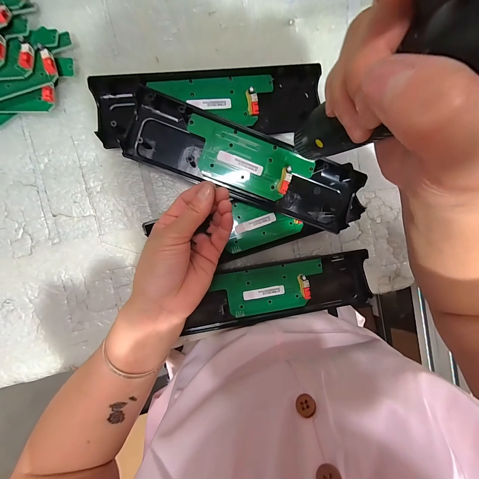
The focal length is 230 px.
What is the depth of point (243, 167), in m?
0.24
